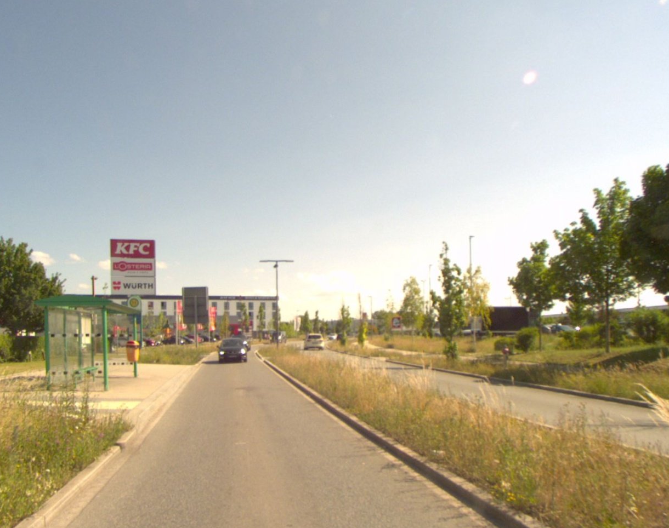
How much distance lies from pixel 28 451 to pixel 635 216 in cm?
2316

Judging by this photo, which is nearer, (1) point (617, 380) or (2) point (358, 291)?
(1) point (617, 380)

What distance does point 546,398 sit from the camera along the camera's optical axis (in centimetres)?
1403

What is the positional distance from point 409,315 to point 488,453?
4660cm

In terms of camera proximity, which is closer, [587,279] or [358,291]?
[587,279]

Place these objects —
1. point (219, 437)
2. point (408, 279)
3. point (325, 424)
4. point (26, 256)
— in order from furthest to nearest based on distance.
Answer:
point (408, 279) > point (26, 256) > point (325, 424) > point (219, 437)

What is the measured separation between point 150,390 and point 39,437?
8942 mm

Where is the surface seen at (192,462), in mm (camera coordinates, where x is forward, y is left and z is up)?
(6603, 2044, -2823)

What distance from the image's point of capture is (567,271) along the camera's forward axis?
82.4 ft

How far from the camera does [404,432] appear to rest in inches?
262

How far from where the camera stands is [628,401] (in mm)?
12708

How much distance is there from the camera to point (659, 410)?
37.8ft

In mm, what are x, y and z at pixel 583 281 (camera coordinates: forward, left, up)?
(26404, -12069, -1130)

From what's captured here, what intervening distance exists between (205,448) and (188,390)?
28.5 ft

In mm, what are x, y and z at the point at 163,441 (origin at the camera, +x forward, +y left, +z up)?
(7889, 2938, -3020)

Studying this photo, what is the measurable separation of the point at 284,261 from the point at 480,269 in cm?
1467

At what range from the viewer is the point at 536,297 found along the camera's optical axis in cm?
2987

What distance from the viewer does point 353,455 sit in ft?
22.4

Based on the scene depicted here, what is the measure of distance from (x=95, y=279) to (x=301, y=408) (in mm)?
29525

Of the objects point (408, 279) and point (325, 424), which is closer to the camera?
point (325, 424)

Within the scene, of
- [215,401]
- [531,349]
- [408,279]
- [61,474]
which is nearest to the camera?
[61,474]

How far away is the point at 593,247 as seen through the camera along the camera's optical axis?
80.3 ft

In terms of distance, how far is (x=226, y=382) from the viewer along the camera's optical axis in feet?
58.3
